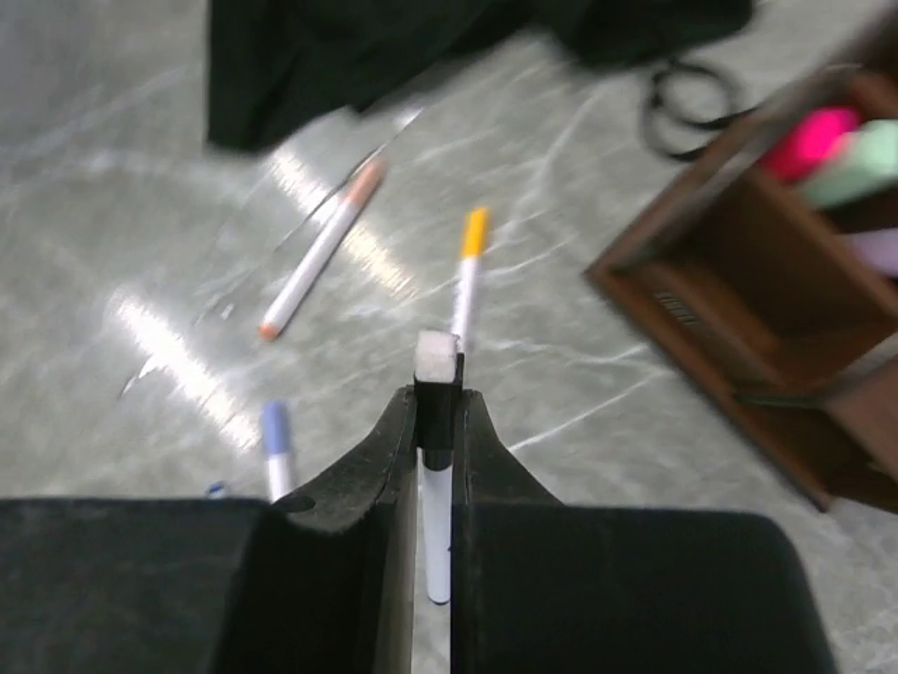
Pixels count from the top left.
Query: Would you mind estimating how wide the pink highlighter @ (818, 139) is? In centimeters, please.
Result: 1.9 cm
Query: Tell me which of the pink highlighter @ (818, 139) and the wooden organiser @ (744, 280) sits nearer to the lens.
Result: the pink highlighter
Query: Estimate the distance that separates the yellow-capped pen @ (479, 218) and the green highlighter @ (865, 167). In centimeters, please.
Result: 18.8 cm
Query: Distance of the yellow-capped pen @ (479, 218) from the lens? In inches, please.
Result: 13.0 in
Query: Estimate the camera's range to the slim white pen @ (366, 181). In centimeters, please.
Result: 33.1 cm
